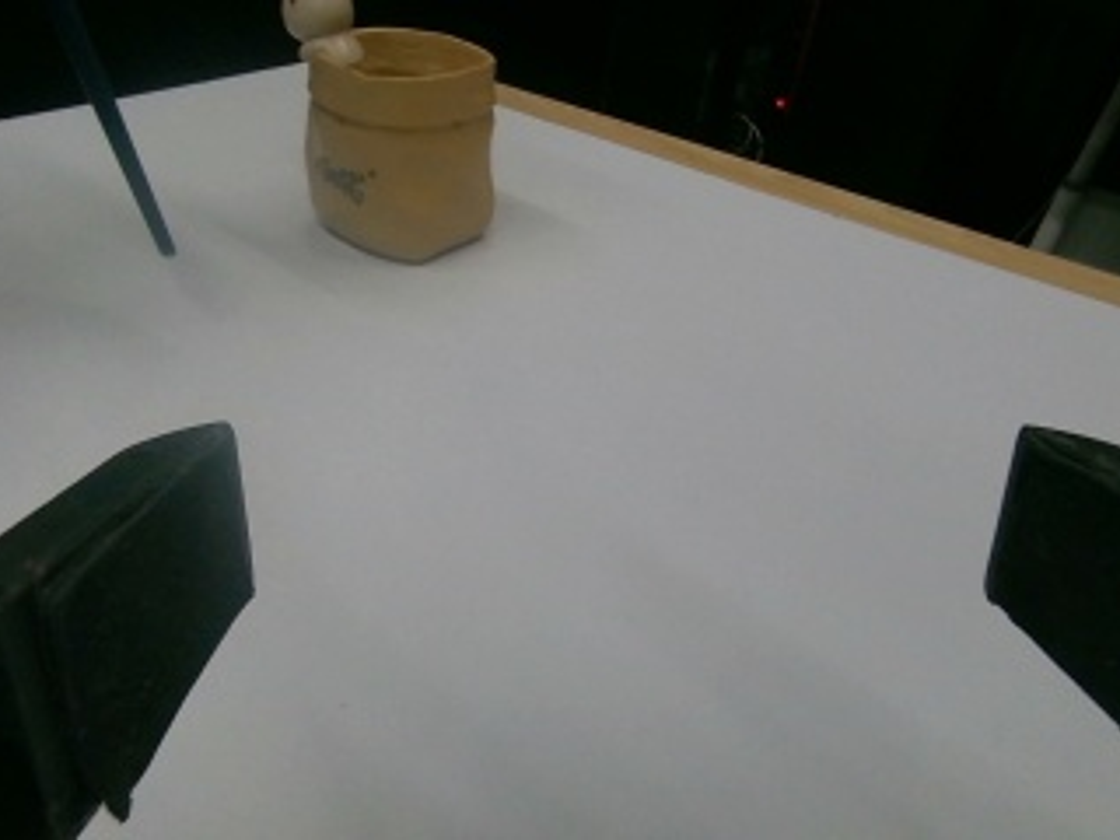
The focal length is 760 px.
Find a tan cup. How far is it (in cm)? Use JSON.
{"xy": [404, 106], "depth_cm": 28.5}
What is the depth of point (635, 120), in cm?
147.8
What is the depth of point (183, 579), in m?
0.074
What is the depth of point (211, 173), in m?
0.387
